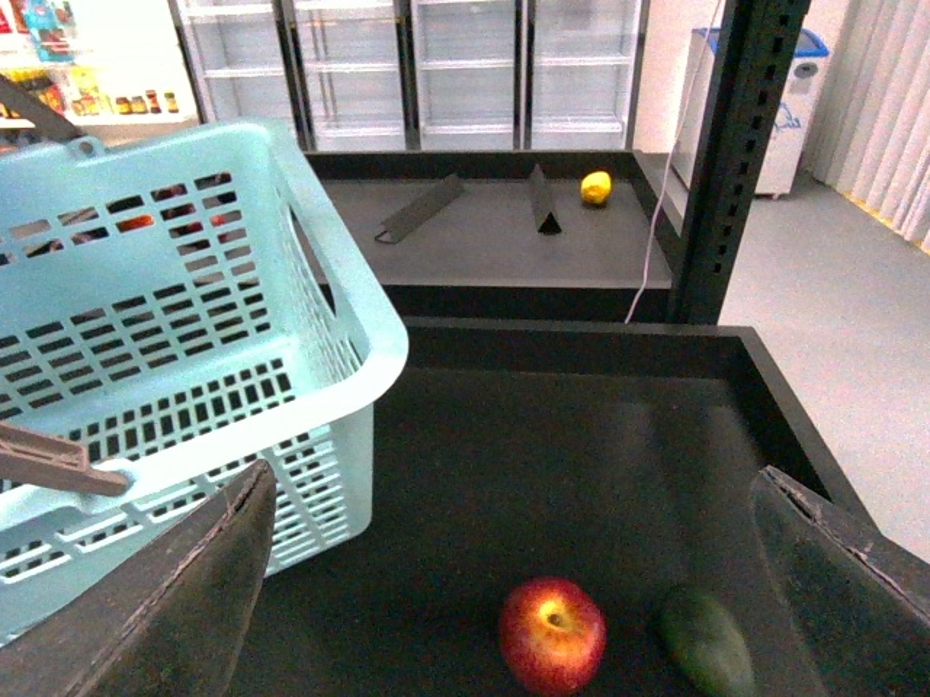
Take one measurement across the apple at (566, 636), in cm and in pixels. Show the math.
True size ≈ 7.8 cm
Endpoints: (500, 636), (606, 636)
Size in pixels = 606 - 500 = 106 px
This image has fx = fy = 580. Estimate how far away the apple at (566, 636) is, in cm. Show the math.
Depth = focal length × true size / size in pixels = 580 × 7.8 / 106 = 42.7 cm
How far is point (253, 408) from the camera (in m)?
0.48
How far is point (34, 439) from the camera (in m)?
0.20
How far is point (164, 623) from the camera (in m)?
0.07
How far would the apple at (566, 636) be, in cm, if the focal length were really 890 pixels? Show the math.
Depth = focal length × true size / size in pixels = 890 × 7.8 / 106 = 65.5 cm
